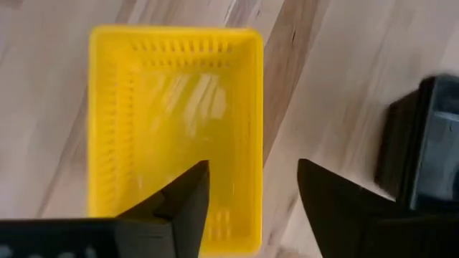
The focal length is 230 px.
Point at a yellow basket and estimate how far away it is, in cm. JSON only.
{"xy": [172, 107], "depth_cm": 21.9}
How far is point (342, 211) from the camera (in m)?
0.070
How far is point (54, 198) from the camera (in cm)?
21.3
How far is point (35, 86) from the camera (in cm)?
21.3
